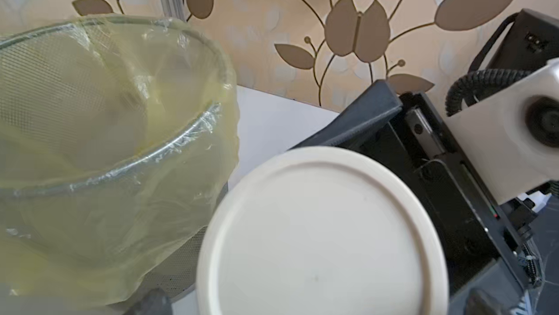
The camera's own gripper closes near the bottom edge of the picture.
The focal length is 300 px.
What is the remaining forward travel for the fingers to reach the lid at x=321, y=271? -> Around 6 mm.
